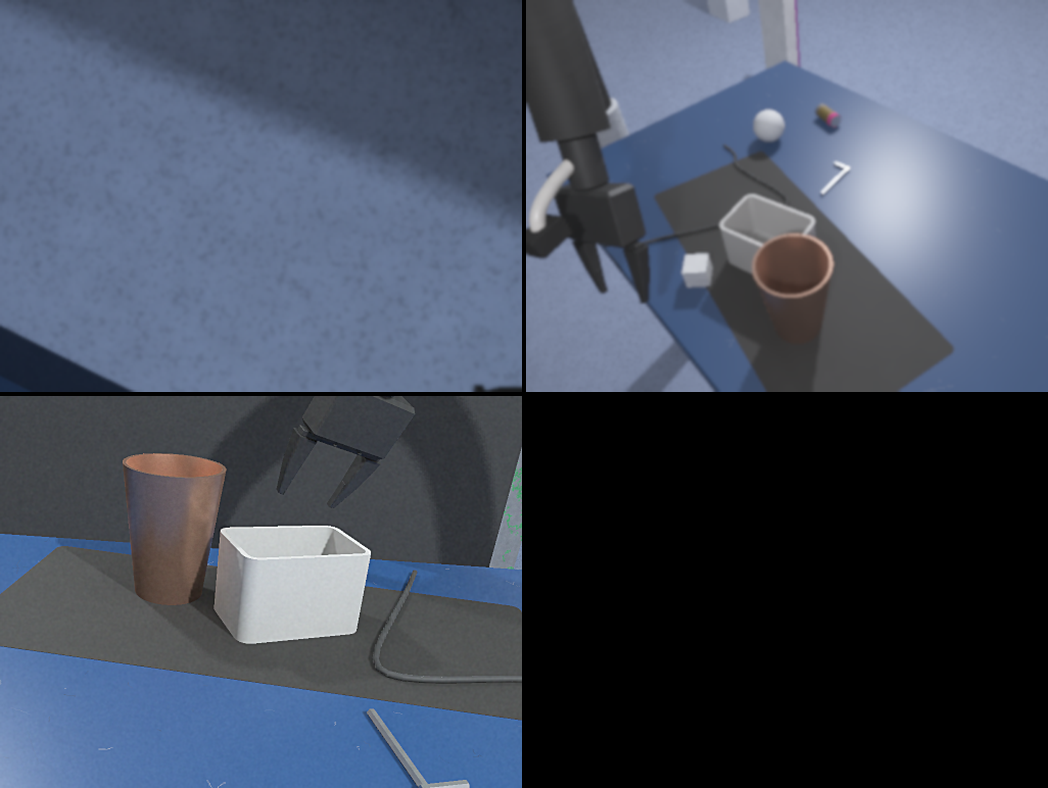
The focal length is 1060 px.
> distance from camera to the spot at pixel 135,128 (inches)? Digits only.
43.8
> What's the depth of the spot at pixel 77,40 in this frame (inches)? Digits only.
44.2
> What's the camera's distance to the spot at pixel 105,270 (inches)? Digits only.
44.1
